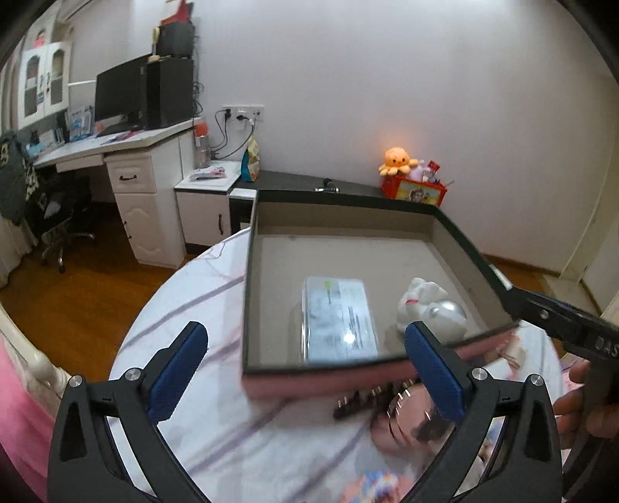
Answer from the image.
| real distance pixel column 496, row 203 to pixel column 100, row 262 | 278 cm. |
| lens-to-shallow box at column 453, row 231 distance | 30 cm. |
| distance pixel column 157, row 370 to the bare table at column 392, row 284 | Not in frame. |
